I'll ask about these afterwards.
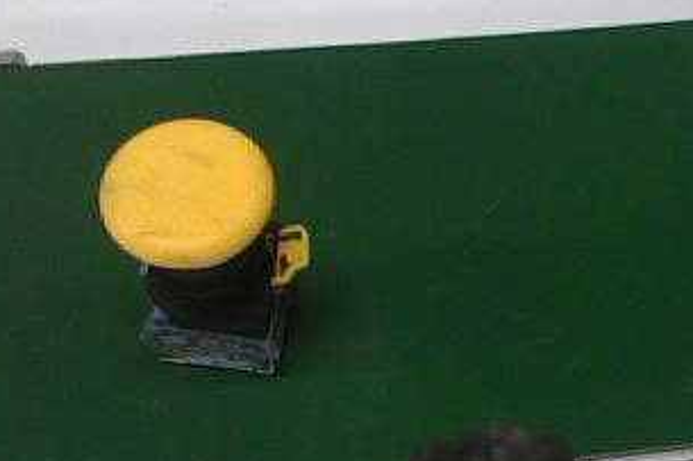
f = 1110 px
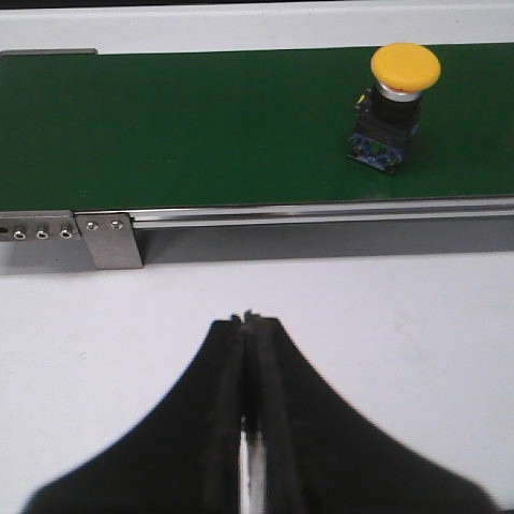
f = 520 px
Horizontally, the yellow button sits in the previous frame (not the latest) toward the left.
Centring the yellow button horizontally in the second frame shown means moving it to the left.
